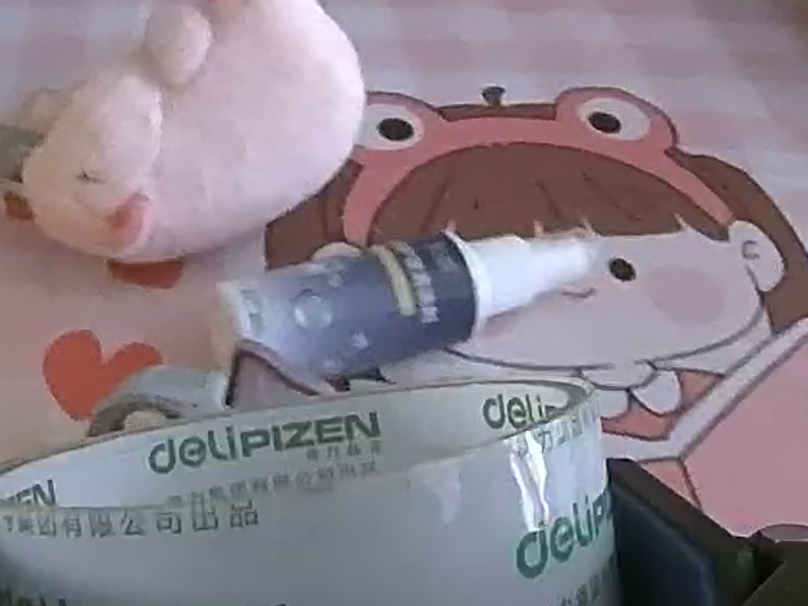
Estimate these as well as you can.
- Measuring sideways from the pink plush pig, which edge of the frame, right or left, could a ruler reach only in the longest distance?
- right
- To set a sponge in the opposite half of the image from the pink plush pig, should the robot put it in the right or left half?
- right
